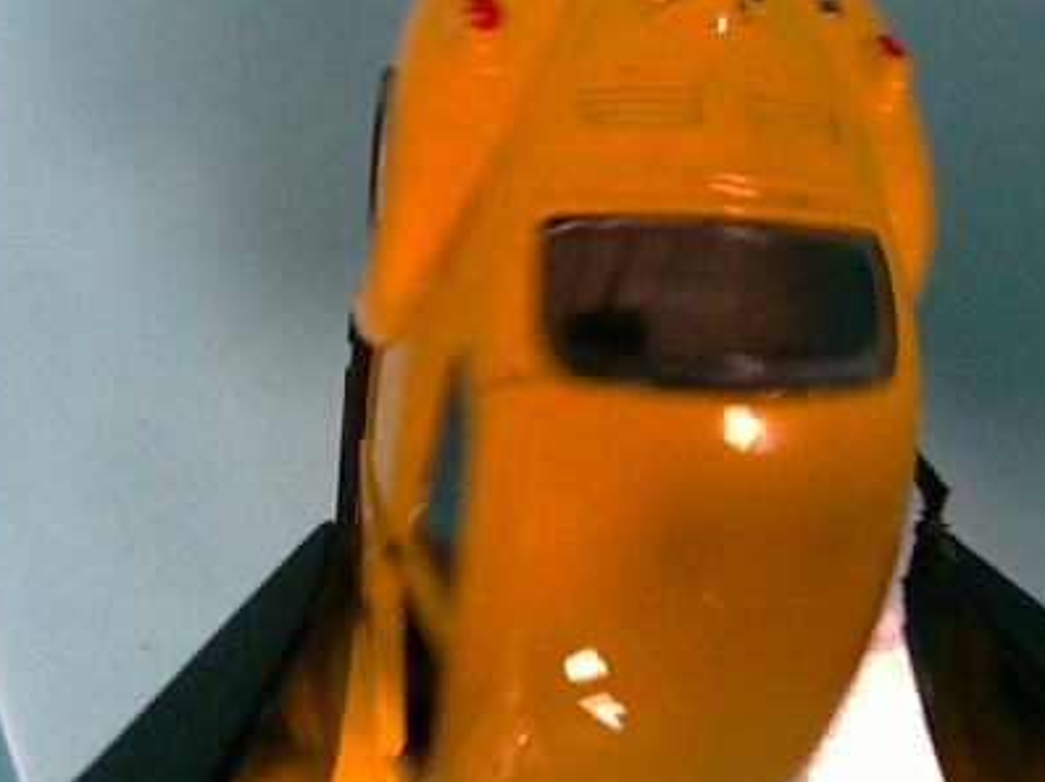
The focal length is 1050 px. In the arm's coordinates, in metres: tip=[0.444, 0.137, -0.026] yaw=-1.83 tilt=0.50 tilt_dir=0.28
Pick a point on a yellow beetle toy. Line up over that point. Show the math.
Yellow beetle toy: pixel (662, 375)
Where the gripper would land: (604, 528)
Error right in the picture ≈ 0.008 m
Error up in the picture ≈ 0.021 m
Picture right, in the arm's axes = (cos(yaw), sin(yaw)) = (cos(-1.83), sin(-1.83)) = (-0.256, -0.967)
Picture up, in the arm's axes = (-sin(yaw), cos(yaw)) = (0.967, -0.256)
Move = error right × picture right + error up × picture up = 0.008 × (-0.256, -0.967) + 0.021 × (0.967, -0.256) = (0.018, -0.013) m
Goal = tip + move = (0.444, 0.137) + (0.018, -0.013) = (0.462, 0.124) m
Length of the move = √(0.018² + (-0.013)²) = 0.022 m
Lined up already (within 0.02 m)? 0.022 ≥ 0.02, so no
